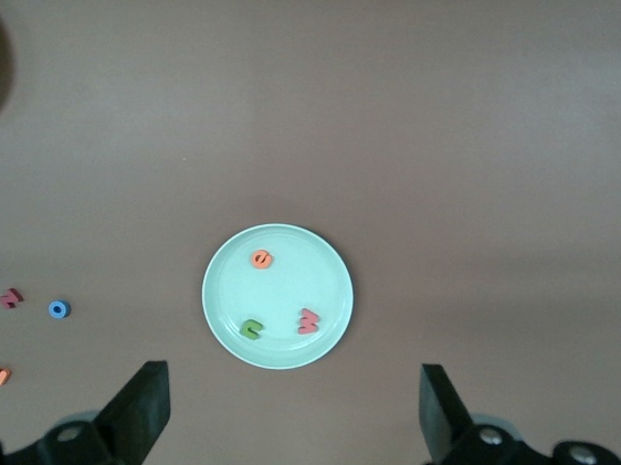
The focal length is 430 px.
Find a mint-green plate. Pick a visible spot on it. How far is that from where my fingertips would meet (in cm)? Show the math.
Where the fingertips would meet: at (298, 373), depth ≈ 16.4 cm
Mint-green plate: at (307, 276), depth ≈ 57.6 cm
Ahead = object depth - fingertip depth = 57.6 - 16.4 = 41.2 cm
Right of the fingertips ≈ -1.4 cm
Down from the fingertips ≈ 1.9 cm
Straight-line distance = √(ahead² + right² + down²) = √(41.2² + (-1.4)² + 1.9²) = 41.3 cm
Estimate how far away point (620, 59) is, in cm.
53.1
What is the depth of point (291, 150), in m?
0.560
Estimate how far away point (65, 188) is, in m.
0.577
